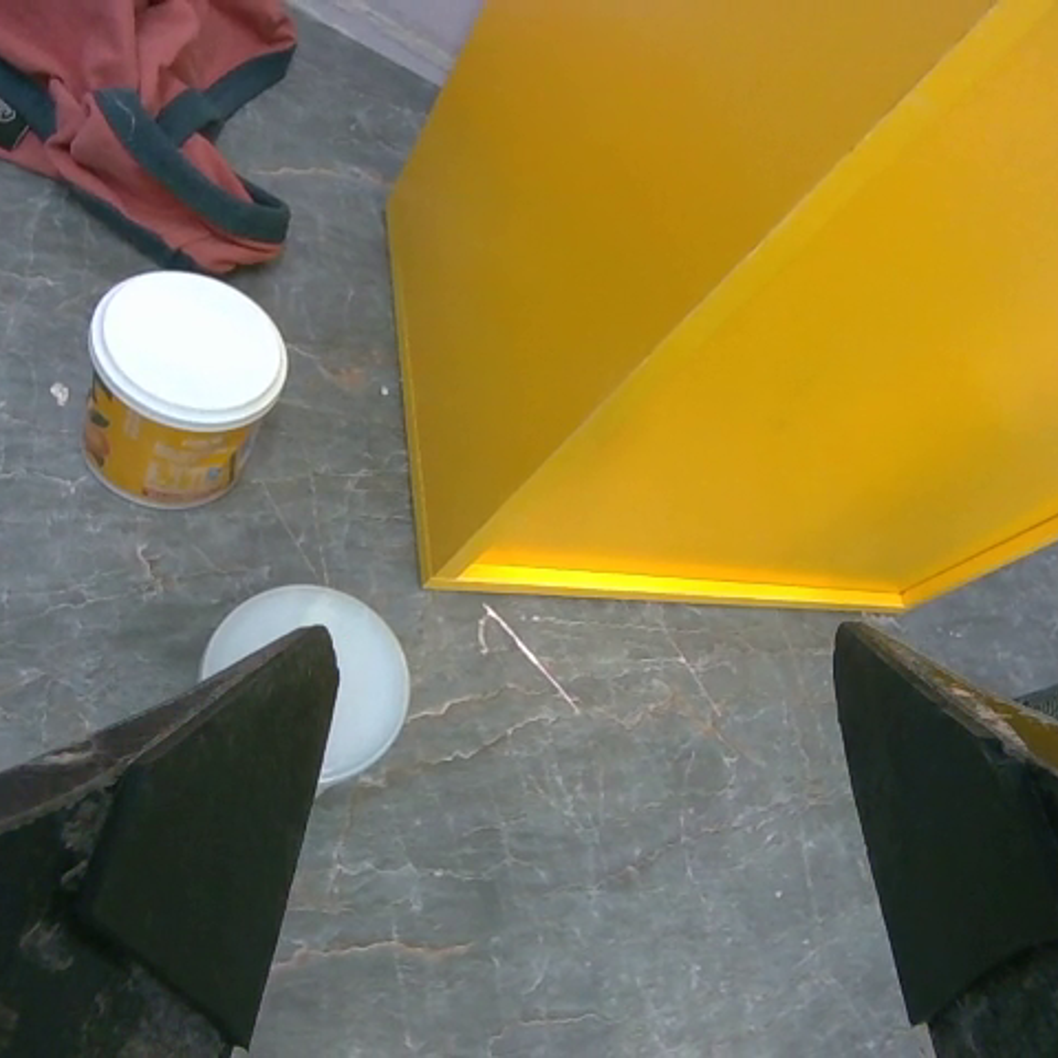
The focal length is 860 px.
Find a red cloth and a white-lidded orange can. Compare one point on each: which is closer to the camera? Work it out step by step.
Red cloth: at (102, 65), depth ≈ 37.0 cm
White-lidded orange can: at (186, 351), depth ≈ 30.7 cm
Compare the depths: 30.7 < 37.0
Answer: white-lidded orange can
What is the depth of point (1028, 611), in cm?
67.9
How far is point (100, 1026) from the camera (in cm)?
7.9
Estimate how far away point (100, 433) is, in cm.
31.8
